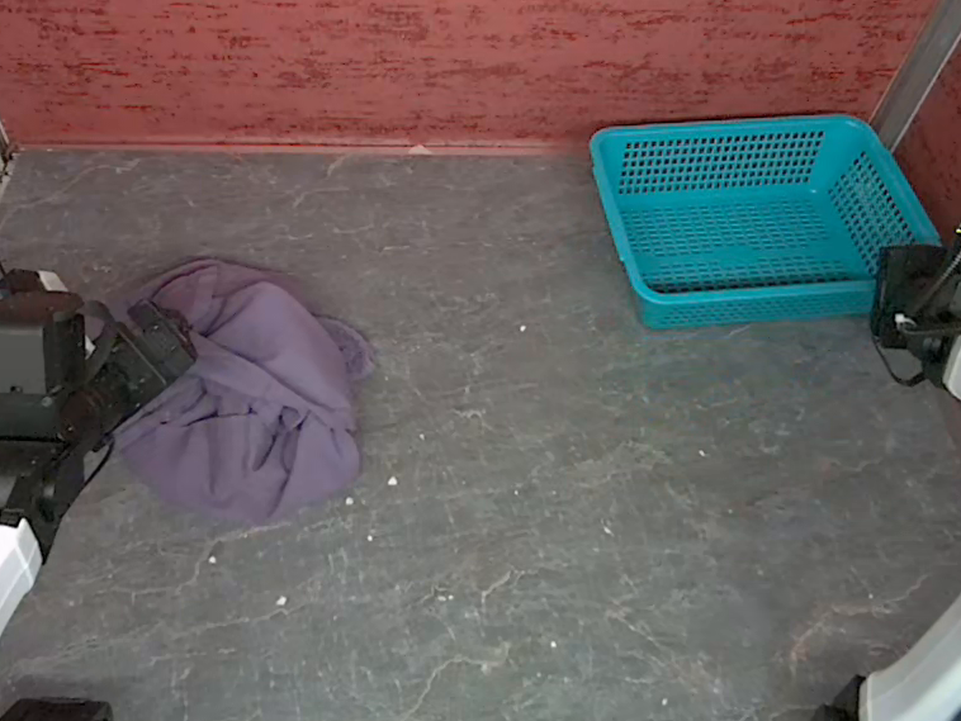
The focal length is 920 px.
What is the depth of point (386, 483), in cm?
93.8
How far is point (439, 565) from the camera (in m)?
0.89
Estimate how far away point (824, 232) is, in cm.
114.7
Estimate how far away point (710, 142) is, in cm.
113.0
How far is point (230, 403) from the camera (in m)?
0.93
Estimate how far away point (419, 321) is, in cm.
107.0
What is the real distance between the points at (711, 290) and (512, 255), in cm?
25.0
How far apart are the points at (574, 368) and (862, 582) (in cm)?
34.3
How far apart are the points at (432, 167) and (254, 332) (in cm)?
40.3
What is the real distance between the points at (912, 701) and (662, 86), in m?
0.76
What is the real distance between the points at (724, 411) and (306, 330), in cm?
46.3
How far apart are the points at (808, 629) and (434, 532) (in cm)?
35.6
